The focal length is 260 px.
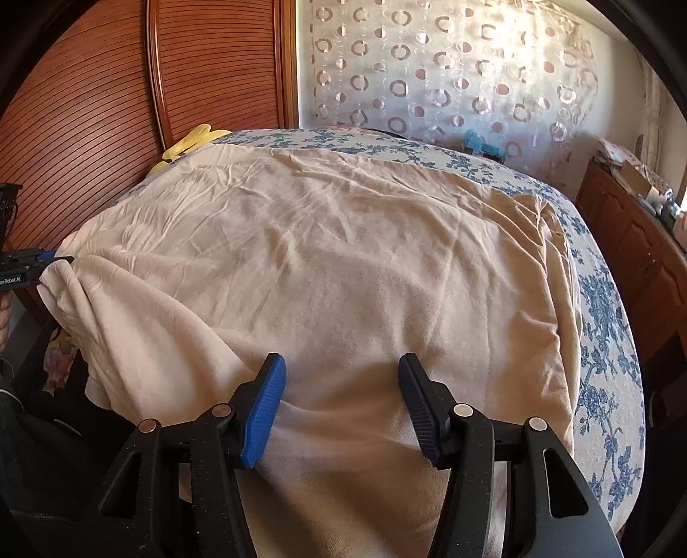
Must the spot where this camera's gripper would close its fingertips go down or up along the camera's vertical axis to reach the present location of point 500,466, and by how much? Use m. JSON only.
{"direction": "down", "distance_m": 0.040}

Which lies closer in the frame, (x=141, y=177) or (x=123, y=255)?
(x=123, y=255)

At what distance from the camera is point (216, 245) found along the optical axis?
200 millimetres

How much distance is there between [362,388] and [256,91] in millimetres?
1257

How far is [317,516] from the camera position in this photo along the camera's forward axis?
78 mm

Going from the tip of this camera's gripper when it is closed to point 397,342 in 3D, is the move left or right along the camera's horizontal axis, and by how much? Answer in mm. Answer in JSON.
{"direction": "right", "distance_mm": 29}

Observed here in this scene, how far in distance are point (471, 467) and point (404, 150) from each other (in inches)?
16.01

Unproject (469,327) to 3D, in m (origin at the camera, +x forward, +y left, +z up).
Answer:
(0.143, -0.075, -0.018)

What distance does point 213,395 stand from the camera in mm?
109

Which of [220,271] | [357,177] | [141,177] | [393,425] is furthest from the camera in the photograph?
[141,177]

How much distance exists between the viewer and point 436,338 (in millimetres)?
139

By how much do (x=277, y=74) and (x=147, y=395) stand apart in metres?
1.378

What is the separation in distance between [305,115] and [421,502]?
7.969ft

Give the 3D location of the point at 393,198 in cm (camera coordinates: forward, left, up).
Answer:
(22.1, -4.7, 8.8)

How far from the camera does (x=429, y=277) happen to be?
169mm

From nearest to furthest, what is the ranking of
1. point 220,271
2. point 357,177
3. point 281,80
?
1. point 220,271
2. point 357,177
3. point 281,80

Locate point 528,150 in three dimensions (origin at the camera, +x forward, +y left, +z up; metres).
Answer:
(1.332, -1.333, 1.038)

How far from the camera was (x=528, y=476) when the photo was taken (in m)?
0.047

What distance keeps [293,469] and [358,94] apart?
220.4 cm

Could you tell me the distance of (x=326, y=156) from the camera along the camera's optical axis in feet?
1.036

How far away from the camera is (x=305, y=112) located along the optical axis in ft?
6.024

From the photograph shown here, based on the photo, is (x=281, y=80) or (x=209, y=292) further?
(x=281, y=80)

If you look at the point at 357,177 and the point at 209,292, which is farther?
the point at 357,177

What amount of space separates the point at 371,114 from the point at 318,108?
0.451 meters

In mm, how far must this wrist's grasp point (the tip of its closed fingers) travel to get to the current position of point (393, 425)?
37

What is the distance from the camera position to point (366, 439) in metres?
0.101

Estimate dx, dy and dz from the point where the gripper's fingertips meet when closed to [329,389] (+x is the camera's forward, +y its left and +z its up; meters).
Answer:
(-0.009, 0.006, -0.007)
